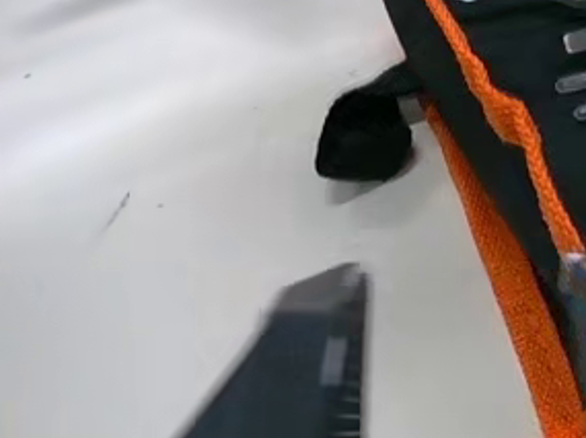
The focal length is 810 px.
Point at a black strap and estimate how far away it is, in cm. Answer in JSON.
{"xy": [362, 144], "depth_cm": 20.2}
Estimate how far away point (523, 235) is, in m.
0.18
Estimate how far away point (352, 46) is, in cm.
23.9
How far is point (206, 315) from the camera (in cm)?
18.4
